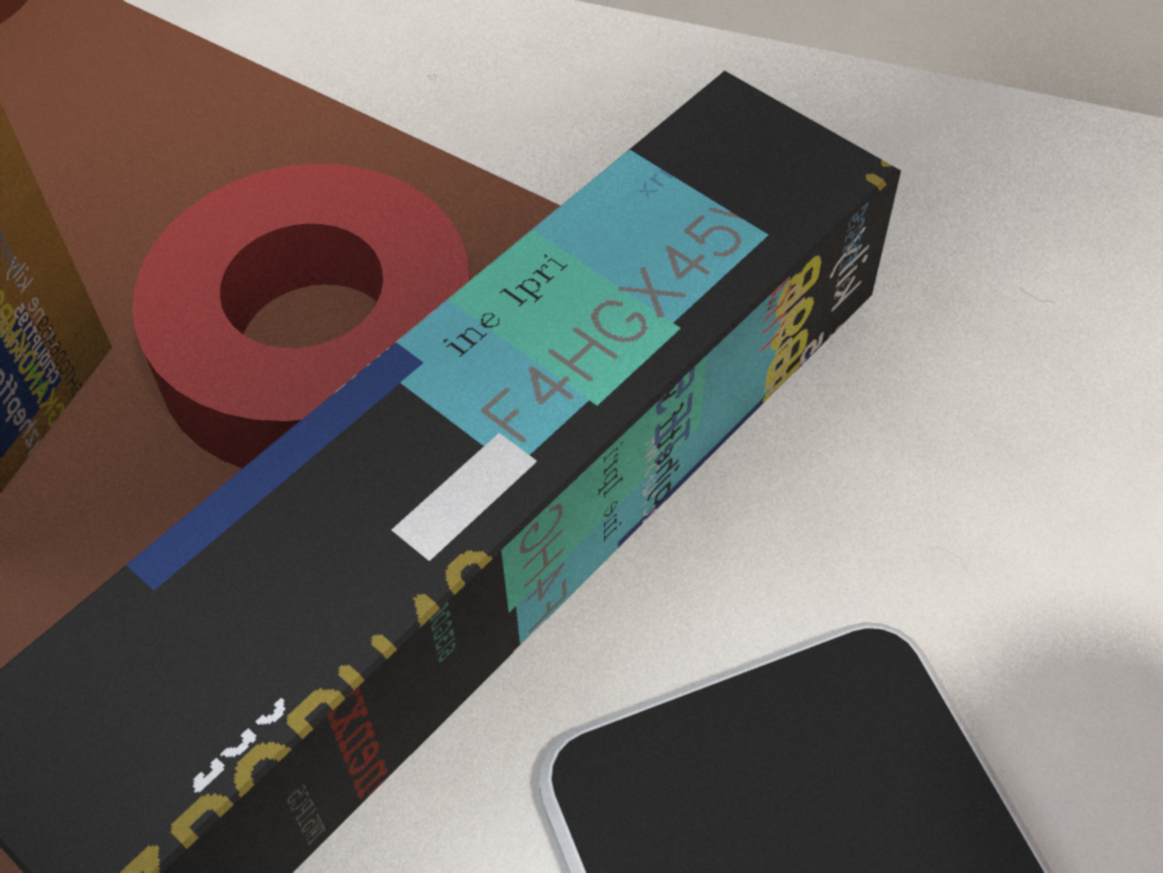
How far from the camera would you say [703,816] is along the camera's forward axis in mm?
234

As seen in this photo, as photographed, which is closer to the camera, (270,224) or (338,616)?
(338,616)

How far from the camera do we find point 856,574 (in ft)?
0.879

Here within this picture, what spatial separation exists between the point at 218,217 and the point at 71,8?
4.17 inches

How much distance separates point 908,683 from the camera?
0.246 m

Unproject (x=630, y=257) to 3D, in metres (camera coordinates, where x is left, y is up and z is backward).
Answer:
(-0.009, 0.032, -0.262)

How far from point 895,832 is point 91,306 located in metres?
0.181

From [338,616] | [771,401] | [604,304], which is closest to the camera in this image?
[338,616]

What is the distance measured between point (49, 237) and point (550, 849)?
5.65 inches

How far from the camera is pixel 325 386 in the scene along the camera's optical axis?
27.0cm

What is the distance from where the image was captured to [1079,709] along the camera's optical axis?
0.827 feet

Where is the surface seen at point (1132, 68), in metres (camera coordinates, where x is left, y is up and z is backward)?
(-0.503, 0.336, -1.321)

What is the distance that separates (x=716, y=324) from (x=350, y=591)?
79 millimetres

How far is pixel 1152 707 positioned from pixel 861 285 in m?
0.098

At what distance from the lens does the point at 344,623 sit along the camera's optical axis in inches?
8.68

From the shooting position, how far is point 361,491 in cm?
23.4

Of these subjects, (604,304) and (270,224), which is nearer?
(604,304)

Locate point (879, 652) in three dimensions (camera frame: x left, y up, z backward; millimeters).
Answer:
(-51, -37, -250)

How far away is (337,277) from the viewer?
30.6cm

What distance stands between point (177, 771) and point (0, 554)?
0.087 m

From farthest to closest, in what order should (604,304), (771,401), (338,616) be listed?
(771,401), (604,304), (338,616)

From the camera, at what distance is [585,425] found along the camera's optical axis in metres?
0.241

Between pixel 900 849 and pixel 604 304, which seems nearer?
pixel 900 849
